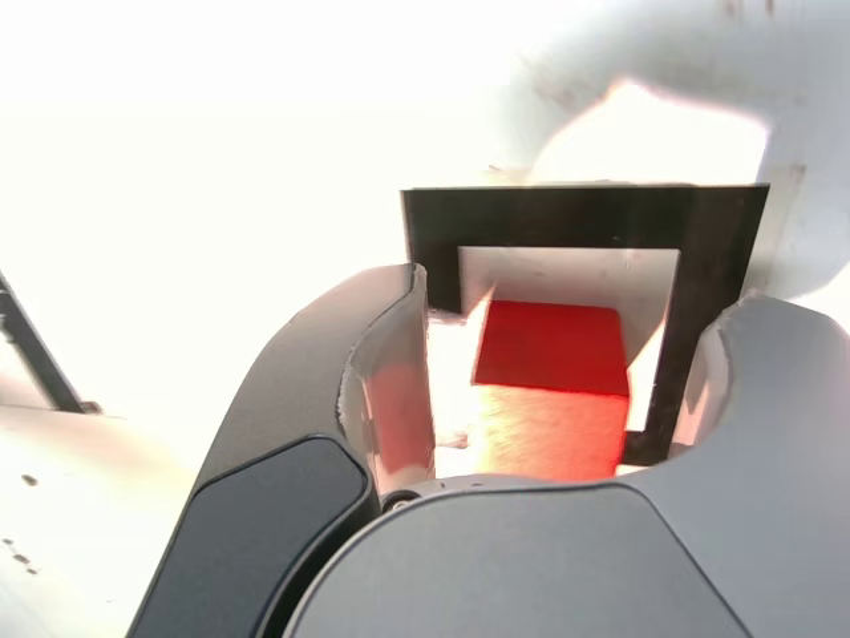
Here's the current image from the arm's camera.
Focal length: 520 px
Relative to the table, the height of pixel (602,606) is 0.112 meters.
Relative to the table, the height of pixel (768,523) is 0.099 meters.
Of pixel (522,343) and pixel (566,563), pixel (566,563) is higher.
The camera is 0.140 meters above the table.
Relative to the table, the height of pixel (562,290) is 0.000 meters.
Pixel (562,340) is 0.018 meters above the table.
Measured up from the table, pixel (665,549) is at 0.105 meters.
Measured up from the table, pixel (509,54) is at 0.000 meters.
